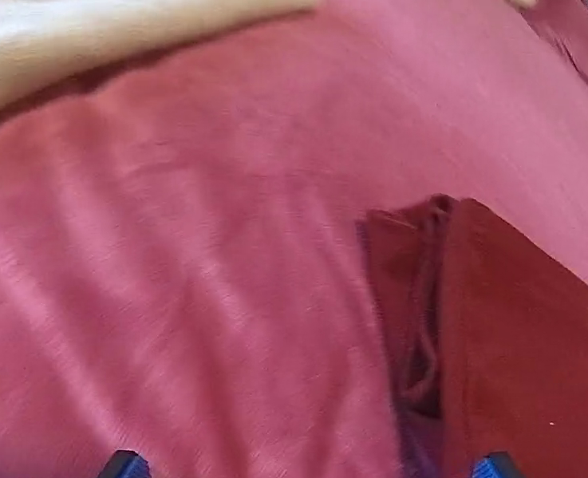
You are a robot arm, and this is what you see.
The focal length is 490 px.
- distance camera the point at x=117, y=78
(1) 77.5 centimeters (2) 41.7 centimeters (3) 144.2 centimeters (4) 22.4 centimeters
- 4
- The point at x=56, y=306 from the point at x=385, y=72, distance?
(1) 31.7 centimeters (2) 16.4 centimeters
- 1
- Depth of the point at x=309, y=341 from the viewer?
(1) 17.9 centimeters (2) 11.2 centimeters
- 1
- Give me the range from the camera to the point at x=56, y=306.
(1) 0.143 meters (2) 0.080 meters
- 1
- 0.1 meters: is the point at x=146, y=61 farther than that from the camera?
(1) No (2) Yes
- 2
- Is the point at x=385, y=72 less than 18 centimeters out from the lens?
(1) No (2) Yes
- 1
